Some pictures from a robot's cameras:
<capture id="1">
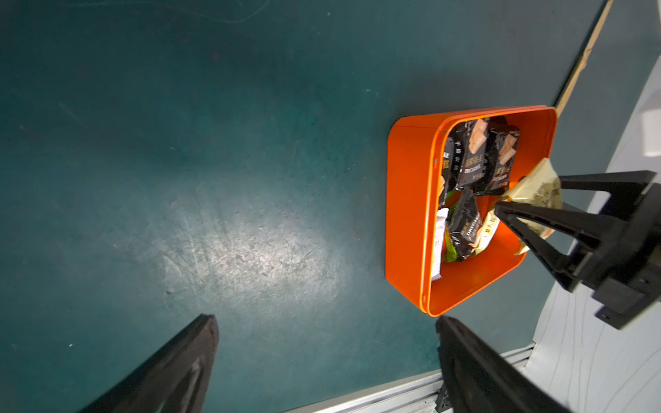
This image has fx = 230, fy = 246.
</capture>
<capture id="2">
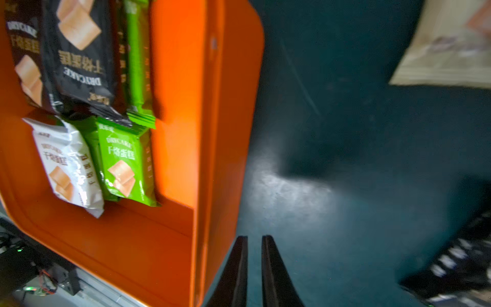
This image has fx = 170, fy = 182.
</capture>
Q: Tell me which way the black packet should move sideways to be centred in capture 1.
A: left
